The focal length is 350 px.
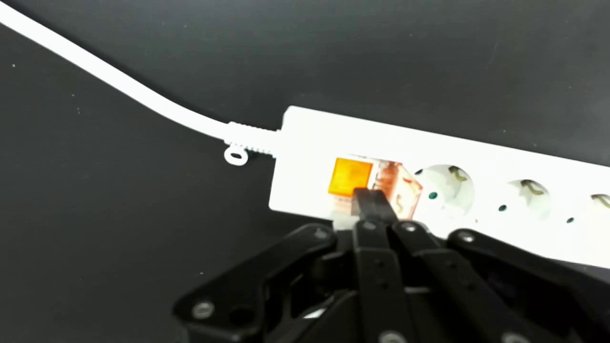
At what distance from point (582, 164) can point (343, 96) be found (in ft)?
0.459

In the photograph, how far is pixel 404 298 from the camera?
0.083 m

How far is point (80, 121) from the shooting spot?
0.687ft

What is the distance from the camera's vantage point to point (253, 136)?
19.6 centimetres

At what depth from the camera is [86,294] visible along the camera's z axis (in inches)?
10.44

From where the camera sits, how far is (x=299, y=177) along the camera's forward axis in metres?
0.185

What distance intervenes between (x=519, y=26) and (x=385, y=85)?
0.077 meters

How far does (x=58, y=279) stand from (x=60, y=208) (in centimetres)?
6.4

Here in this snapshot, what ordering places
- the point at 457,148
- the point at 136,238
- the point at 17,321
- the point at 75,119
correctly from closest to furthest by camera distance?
the point at 457,148
the point at 75,119
the point at 136,238
the point at 17,321

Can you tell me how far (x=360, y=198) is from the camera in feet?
0.515

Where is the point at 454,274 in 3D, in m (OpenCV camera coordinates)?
(0.040, 0.027, 0.094)

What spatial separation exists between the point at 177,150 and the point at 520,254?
187mm

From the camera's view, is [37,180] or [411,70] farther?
[37,180]

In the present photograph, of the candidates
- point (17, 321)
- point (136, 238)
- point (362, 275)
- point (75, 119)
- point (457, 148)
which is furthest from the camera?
point (17, 321)

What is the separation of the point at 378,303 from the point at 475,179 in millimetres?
134

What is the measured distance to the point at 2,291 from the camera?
264mm

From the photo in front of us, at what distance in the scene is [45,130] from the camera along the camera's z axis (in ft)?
0.694

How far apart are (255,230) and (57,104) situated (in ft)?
0.462

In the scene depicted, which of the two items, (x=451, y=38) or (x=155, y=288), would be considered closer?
(x=451, y=38)

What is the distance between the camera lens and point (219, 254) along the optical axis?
25.0 centimetres

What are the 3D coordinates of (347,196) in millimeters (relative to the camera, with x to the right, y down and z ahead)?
(22, 12, 188)

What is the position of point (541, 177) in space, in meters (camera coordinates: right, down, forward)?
(0.127, 0.002, 0.190)

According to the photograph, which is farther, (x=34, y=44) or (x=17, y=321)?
(x=17, y=321)
